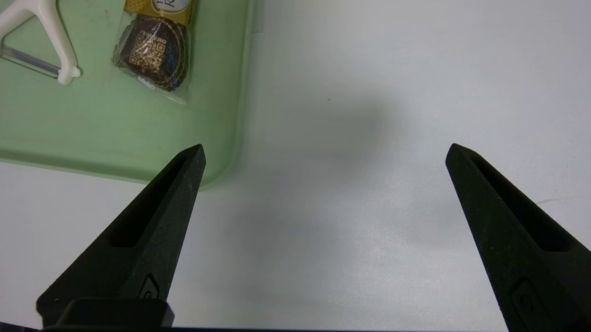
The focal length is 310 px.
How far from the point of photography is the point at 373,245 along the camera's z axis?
0.698ft

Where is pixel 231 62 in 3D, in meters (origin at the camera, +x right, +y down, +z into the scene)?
(-0.044, -0.071, 0.210)

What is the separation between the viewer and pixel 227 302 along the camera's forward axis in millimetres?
232

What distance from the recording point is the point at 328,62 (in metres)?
0.204

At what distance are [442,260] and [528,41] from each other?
150mm

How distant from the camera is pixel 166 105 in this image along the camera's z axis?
0.219 meters

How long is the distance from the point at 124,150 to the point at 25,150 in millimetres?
83

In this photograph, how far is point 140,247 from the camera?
0.070 metres

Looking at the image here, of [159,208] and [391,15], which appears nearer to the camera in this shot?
[159,208]

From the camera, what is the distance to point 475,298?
20.8 centimetres

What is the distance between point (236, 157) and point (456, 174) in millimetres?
149

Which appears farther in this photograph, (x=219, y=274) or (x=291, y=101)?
(x=219, y=274)

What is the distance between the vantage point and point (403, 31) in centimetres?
19.6

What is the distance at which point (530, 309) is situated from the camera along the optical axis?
6.8 centimetres

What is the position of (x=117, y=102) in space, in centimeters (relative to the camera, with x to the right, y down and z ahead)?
(-12.9, -4.6, 22.3)

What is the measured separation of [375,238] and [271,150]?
0.094 m

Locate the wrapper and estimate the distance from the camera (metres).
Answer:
[156, 47], 0.182 metres

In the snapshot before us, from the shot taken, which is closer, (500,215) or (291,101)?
(500,215)
